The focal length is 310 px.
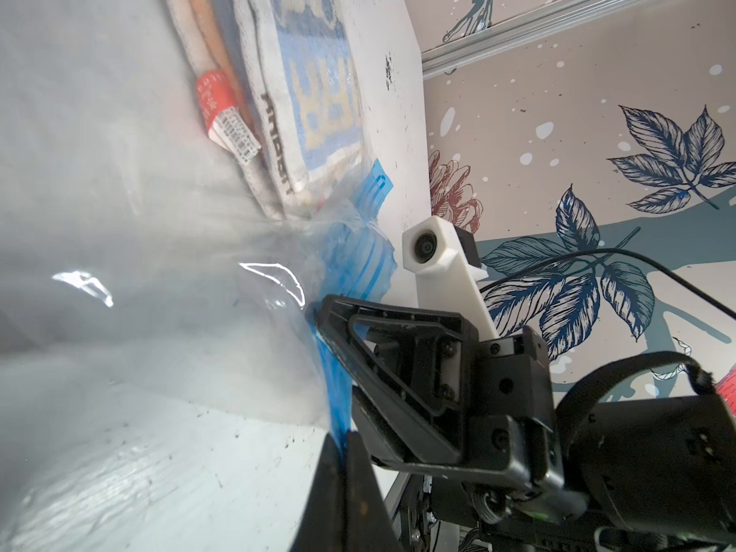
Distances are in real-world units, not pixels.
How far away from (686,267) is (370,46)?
0.616 m

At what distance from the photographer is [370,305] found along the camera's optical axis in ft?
0.464

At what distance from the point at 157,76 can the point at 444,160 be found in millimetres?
721

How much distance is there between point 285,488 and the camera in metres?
0.171

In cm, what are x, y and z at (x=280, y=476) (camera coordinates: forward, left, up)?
(16.8, 4.9, -10.3)

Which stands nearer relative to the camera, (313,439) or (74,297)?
(74,297)

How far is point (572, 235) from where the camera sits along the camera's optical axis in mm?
639

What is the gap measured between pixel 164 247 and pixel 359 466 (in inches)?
3.80

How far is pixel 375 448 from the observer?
157 millimetres

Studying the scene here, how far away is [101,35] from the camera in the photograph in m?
0.090

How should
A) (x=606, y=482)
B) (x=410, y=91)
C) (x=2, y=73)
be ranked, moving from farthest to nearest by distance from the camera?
1. (x=410, y=91)
2. (x=606, y=482)
3. (x=2, y=73)

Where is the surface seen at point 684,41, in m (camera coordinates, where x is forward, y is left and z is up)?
(0.597, -0.560, 0.393)

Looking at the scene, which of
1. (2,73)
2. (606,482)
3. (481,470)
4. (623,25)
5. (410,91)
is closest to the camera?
(2,73)

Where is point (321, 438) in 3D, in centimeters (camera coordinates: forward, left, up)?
(21.0, 3.2, -10.3)

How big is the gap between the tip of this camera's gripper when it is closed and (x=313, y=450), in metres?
0.121

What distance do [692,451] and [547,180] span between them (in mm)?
610

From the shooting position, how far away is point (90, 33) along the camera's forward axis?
8.7 cm

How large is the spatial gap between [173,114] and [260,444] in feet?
0.481

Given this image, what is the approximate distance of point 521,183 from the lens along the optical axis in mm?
680

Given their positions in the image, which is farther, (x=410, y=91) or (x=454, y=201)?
(x=454, y=201)

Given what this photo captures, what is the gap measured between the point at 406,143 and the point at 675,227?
482mm

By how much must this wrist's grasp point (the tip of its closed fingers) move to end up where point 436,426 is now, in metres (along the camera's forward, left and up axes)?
(0.038, -0.036, -0.010)

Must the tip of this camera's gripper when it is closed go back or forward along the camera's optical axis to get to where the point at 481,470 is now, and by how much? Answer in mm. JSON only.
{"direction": "forward", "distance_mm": 32}

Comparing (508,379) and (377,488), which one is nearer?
(377,488)

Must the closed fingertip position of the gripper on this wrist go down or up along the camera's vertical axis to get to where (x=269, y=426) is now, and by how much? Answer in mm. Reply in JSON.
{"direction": "down", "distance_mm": 26}

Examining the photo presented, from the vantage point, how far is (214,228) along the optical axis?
130mm

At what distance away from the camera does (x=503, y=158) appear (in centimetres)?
69.9
